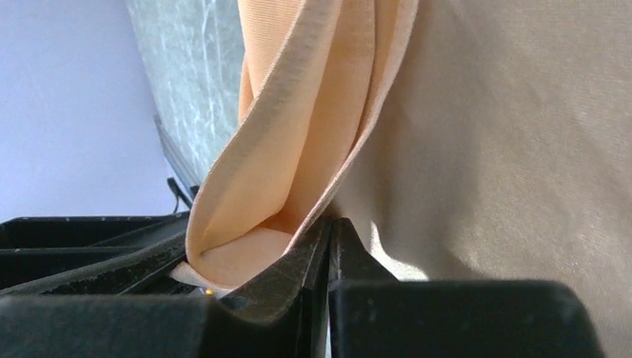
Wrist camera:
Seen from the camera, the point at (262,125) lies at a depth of 0.122 metres.
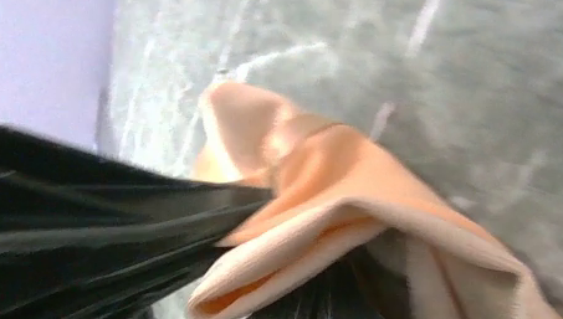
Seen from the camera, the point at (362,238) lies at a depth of 0.121 metres.
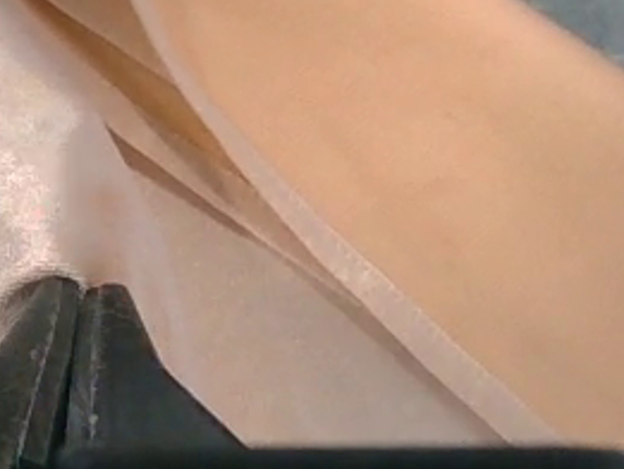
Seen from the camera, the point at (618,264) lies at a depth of 0.217 metres.
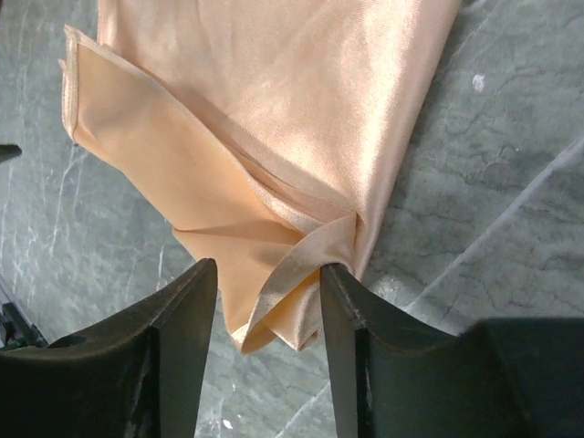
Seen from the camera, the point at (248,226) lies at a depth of 0.193 metres.
